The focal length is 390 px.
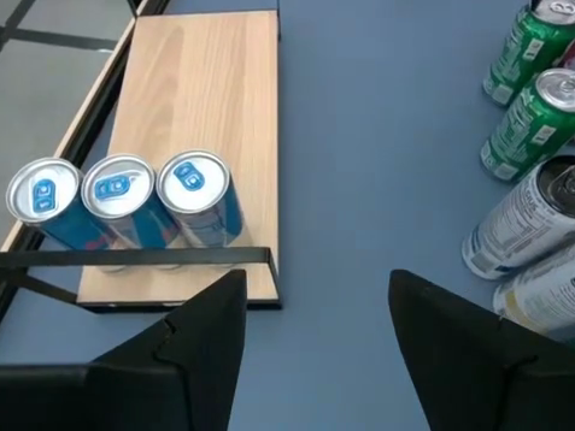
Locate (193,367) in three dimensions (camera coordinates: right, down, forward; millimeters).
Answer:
(-15, 24, 62)

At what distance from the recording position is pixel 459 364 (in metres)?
0.07

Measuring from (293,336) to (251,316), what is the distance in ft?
0.16

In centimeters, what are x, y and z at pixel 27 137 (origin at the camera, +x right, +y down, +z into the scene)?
(-101.8, -30.4, 149.9)

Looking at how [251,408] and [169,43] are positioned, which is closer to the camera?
[251,408]

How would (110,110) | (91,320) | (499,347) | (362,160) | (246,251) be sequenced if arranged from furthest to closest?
(110,110) > (362,160) > (91,320) > (246,251) > (499,347)

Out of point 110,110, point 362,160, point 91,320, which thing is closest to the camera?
point 91,320

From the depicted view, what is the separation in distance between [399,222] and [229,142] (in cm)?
21.5

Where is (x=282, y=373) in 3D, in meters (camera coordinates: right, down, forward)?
(-0.005, 0.157, 0.385)

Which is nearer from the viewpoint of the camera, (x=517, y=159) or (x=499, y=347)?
(x=499, y=347)

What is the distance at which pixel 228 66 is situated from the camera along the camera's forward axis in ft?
1.64

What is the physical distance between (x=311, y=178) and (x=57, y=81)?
1596mm

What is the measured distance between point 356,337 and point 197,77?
36.4 centimetres

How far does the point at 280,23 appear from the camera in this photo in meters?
0.58

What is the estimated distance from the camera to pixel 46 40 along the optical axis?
67.21 inches

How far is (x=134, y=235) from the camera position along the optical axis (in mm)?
293

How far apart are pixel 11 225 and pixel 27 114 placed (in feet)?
1.60

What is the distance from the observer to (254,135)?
453 mm

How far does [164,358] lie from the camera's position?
6.0 cm

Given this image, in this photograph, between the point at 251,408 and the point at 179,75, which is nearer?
the point at 251,408

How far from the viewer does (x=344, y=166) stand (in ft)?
1.57

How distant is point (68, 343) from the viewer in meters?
0.40

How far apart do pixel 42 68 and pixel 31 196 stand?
1.73 metres
